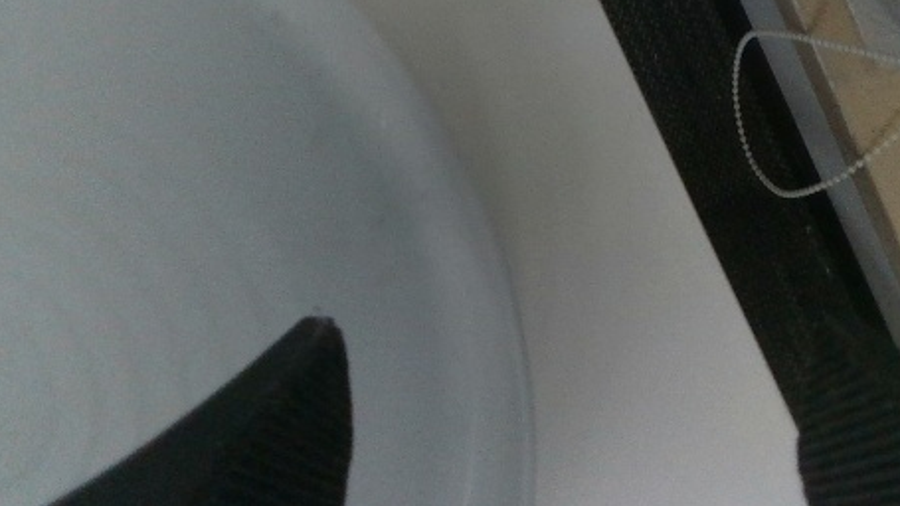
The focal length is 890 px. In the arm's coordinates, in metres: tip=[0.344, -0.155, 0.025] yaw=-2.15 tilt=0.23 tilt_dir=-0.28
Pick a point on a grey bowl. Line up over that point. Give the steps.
Grey bowl: at (131, 194)
Spot straight below the gripper: (580, 290)
Gap right in the picture ≈ -0.082 m
Gap up in the picture ≈ 0.017 m
Picture right, in the arm's axes = (cos(yaw), sin(yaw)) = (cos(-2.15), sin(-2.15)) = (-0.547, -0.837)
Picture up, in the arm's axes = (-sin(yaw), cos(yaw)) = (0.837, -0.547)
Move = gap right × picture right + gap up × picture up = -0.082 × (-0.547, -0.837) + 0.017 × (0.837, -0.547) = (0.059, 0.059) m
Goal = tip + move = (0.344, -0.155) + (0.059, 0.059) = (0.403, -0.096) m
Length of the move = √(0.059² + 0.059²) = 0.083 m
Lined up to begin with (within 0.02 m)? 0.083 ≥ 0.02, so no
